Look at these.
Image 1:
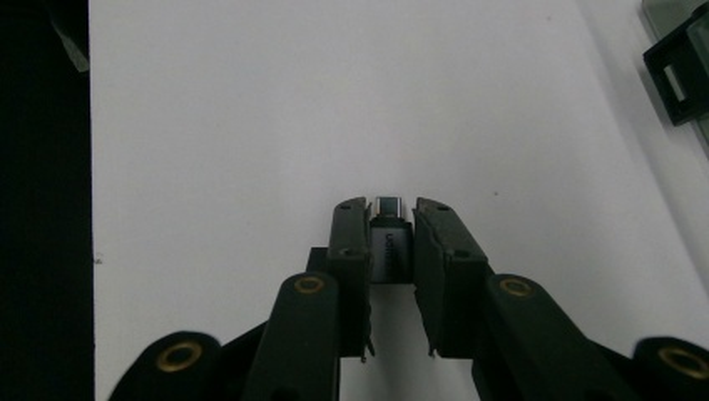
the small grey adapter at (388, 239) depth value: 88 millimeters
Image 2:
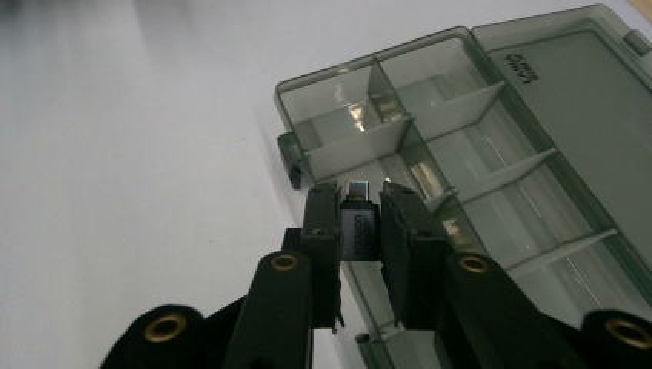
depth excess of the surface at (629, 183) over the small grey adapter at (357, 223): 126 millimeters
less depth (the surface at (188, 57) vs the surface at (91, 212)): The surface at (91, 212)
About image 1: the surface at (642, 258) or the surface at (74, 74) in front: The surface at (642, 258)
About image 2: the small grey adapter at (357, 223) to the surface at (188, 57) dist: 239 millimeters
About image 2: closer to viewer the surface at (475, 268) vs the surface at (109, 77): The surface at (475, 268)
